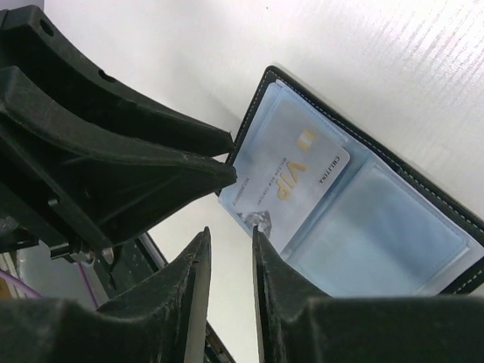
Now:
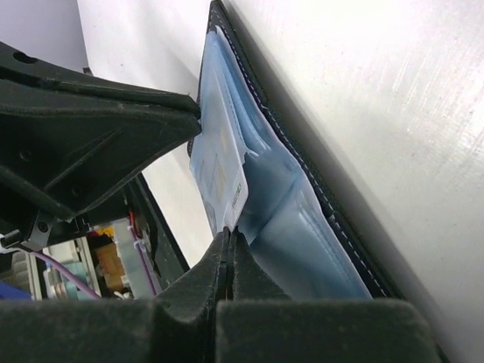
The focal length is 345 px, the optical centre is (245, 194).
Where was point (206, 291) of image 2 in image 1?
on the gripper
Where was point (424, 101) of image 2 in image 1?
[469, 154]
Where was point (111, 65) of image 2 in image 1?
hidden
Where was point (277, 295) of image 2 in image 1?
on the gripper
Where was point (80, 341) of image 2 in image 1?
on the gripper
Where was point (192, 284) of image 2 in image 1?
on the gripper
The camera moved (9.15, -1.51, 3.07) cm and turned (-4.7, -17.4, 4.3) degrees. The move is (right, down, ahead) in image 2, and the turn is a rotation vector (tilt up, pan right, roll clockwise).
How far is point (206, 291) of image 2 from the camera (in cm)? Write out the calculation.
Match in image 1: it moves with the camera, so can't triangulate
Depth ≈ 8.3 cm
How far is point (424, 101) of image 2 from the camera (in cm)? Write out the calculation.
Match in image 1: (469, 154)
Lens distortion: small
Without the rotation = (469, 154) rotated by (4.7, 17.4, -4.3) degrees = (662, 80)
Disparity in x = 662 - 424 = 238 px
Pixels from centre = 662 - 245 = 417 px
Depth = (focal length · move right - pixels from centre · move ahead) / disparity = (345 · 9.15 - 417 · 3.07) / 238 = (3156.75 - 1280.19) / 238 = 1876.56 / 238 = 7.9 cm
